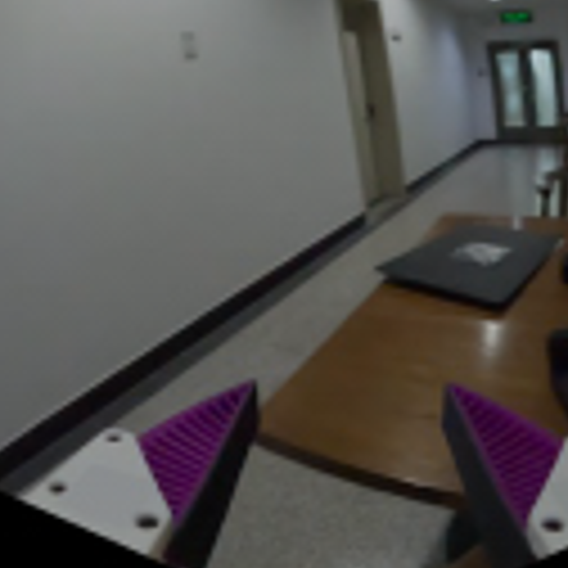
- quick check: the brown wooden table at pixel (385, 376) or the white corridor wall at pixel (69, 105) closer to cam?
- The brown wooden table
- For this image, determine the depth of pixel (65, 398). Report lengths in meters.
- 1.479m
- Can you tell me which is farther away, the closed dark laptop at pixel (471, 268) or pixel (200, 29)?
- Pixel (200, 29)
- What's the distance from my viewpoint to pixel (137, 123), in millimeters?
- 1589mm
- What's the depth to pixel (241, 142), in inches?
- 82.6in
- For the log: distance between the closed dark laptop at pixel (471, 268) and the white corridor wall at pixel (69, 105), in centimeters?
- 156.1cm
